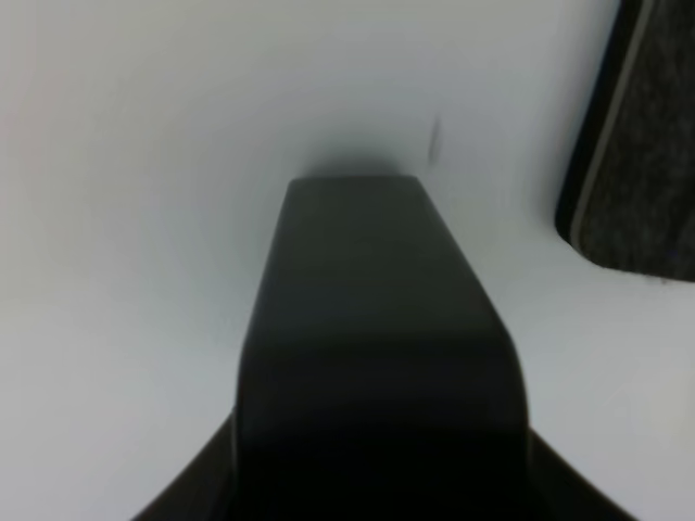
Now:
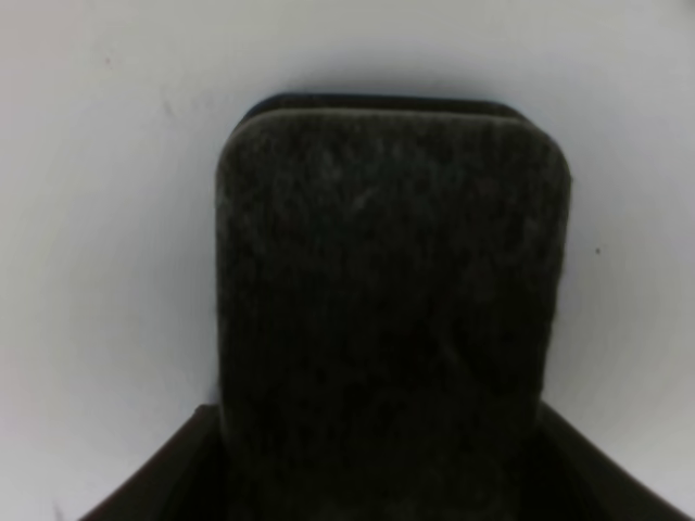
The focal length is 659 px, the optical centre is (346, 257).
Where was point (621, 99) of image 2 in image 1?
out of view
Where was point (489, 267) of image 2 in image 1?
out of view
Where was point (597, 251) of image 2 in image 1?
out of view
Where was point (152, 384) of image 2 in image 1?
[524, 34]
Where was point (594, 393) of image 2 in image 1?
out of view
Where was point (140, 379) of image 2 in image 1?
[516, 29]
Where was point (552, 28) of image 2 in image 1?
out of view
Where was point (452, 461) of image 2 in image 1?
out of view
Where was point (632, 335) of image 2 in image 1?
out of view
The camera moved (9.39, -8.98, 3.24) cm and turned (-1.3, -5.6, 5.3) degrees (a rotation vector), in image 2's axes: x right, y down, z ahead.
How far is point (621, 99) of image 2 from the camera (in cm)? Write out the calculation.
Match in image 1: out of view, so can't triangulate
Depth by eye ≈ 11.1 cm
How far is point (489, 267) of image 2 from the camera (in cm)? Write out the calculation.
Match in image 1: out of view, so can't triangulate
Depth by eye ≈ 9.3 cm
